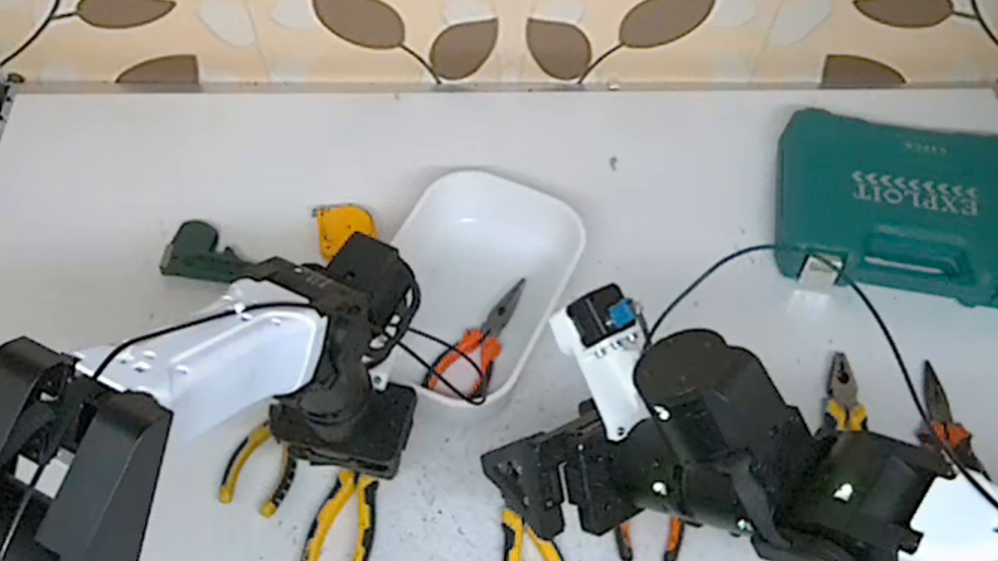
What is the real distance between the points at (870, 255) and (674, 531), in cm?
34.4
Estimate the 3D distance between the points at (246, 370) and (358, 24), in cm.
66.1
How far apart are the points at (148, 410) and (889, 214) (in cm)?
79.5
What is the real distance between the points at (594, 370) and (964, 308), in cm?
51.9
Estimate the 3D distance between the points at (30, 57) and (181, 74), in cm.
17.1
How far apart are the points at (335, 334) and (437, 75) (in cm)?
60.9
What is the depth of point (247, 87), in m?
1.26
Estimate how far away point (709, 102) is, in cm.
125.1
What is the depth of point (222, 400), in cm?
59.0
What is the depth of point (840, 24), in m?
1.20
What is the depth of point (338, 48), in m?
1.23
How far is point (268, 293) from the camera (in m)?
0.69
